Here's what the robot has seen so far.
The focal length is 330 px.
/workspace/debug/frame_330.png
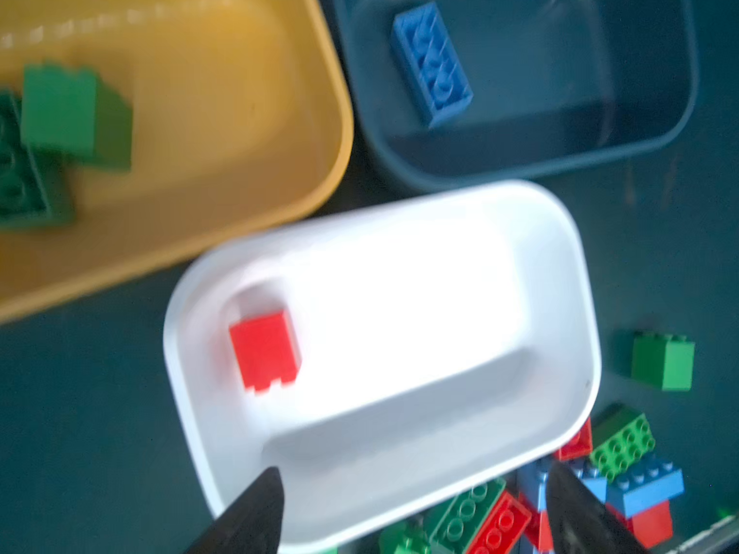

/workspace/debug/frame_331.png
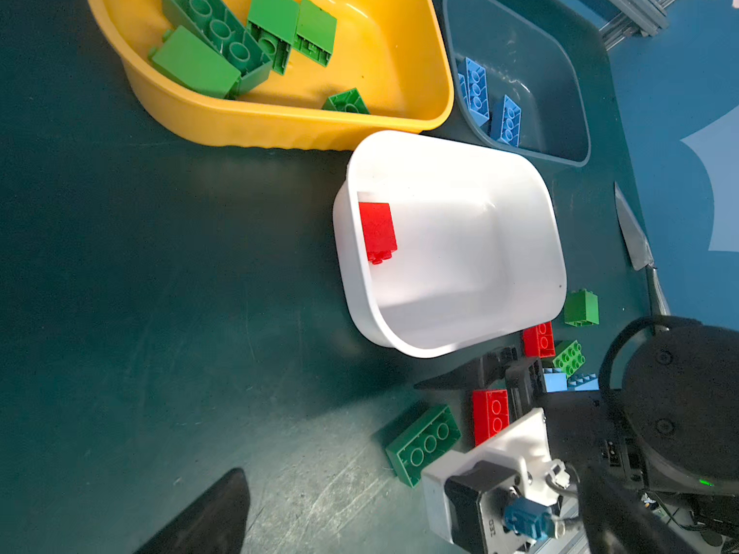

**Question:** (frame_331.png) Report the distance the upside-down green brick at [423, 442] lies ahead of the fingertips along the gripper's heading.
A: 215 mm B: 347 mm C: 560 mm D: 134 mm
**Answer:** D

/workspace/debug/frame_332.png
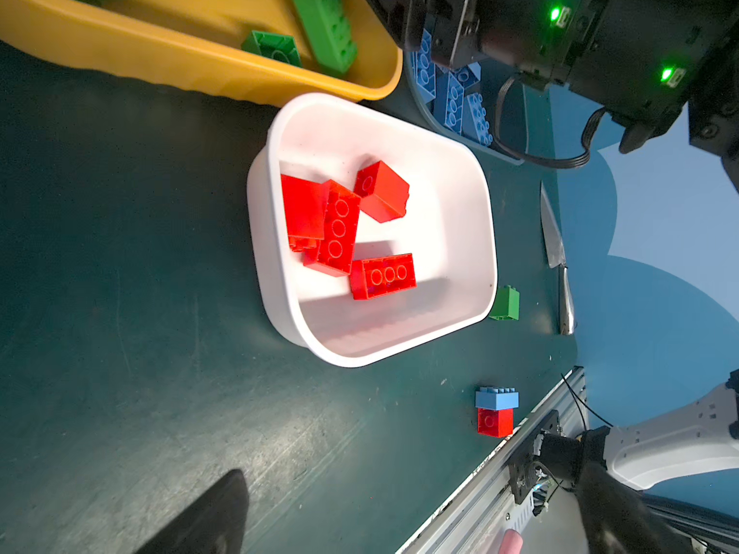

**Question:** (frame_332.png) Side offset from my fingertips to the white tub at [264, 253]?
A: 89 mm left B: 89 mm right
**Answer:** A

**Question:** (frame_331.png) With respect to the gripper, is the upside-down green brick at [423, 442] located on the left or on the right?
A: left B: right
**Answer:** B

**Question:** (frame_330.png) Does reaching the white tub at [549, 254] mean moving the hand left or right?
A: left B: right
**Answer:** B

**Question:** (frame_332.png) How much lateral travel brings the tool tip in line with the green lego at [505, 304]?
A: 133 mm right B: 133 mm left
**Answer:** A

